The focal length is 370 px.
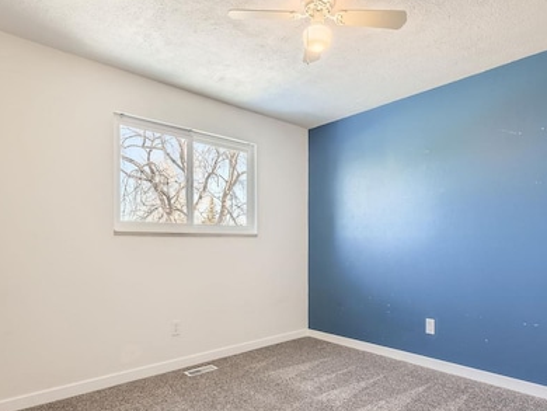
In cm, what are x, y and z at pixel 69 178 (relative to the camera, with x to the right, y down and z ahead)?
(-144, -17, 280)

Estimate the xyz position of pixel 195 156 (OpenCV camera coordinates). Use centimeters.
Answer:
(-70, -43, 356)

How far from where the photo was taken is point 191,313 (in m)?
3.32

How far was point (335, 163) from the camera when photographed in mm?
4122

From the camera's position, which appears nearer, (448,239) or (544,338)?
(544,338)

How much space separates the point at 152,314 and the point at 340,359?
1707mm

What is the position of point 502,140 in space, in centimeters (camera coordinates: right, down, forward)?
(177, -49, 279)

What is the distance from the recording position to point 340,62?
284 cm

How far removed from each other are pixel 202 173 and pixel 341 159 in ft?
4.89

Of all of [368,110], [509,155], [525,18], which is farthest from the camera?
[368,110]

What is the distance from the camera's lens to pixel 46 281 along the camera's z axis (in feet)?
8.64

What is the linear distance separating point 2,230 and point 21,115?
2.50 ft

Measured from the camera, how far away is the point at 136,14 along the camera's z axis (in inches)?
93.0

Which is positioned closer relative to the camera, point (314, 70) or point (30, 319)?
point (30, 319)

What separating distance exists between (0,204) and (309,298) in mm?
2992

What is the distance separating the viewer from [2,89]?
2586mm

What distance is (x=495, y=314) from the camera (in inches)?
106

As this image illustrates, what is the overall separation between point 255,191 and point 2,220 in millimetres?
2112

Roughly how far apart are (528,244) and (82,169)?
3303 millimetres

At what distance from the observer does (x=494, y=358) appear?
265cm

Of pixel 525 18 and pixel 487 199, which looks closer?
pixel 525 18

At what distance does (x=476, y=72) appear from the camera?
2.96 metres

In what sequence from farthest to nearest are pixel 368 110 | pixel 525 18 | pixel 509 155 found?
pixel 368 110, pixel 509 155, pixel 525 18
